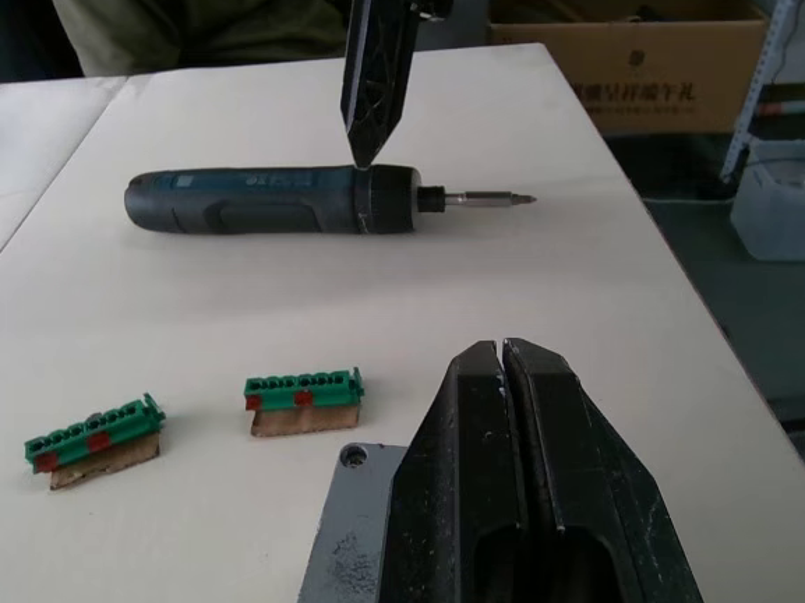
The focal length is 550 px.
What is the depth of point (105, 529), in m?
0.202
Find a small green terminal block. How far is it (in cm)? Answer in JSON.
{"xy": [103, 429], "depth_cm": 21.3}
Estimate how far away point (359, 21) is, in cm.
22.3
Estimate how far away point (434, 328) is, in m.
0.267
